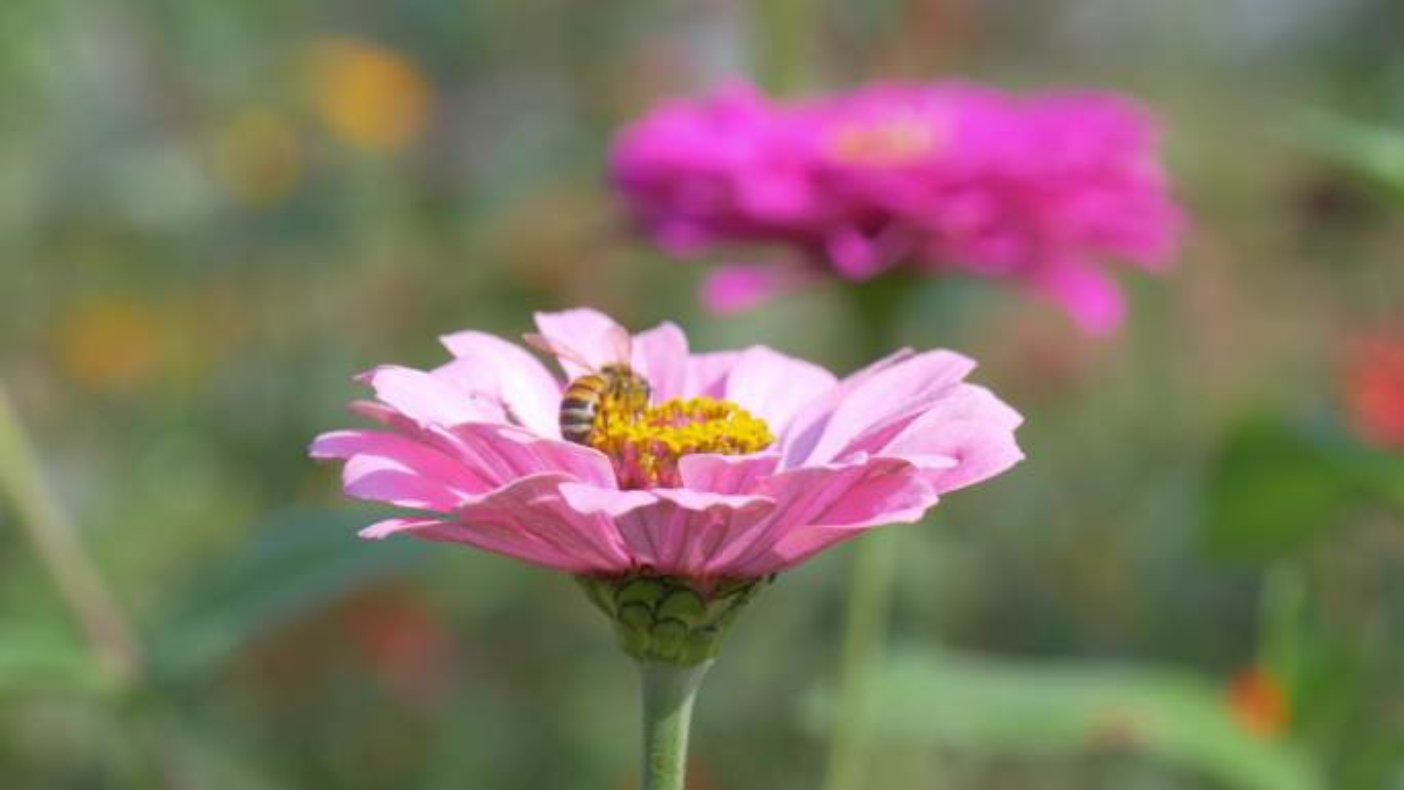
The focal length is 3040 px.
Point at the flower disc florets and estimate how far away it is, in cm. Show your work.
Location: (674, 438)
Endpoints: (592, 446), (766, 425)
Size in pixels = √((766 - 592)² + (446 - 425)²) = 175 px
True size ≈ 2.0 cm
Distance = focal length × true size / size in pixels = 3040 × 2.0 / 175 = 34.7 cm
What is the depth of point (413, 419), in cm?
30.5
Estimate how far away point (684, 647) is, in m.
0.311
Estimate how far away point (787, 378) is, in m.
0.358
